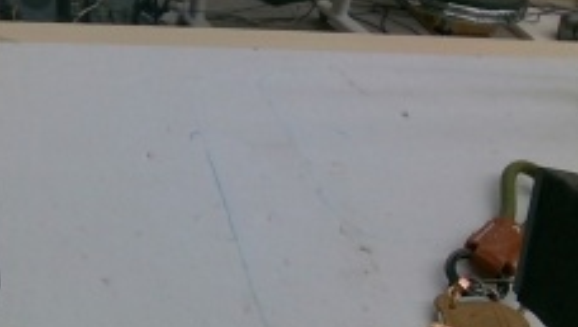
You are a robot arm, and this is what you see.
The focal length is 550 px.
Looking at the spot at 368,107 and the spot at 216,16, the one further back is the spot at 216,16.
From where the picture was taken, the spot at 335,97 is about 39.4 centimetres away.
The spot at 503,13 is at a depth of 129.1 centimetres.
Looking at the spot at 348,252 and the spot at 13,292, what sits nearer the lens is the spot at 13,292.
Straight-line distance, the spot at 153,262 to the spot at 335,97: 20.2 centimetres.
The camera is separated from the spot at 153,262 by 23.8 centimetres.
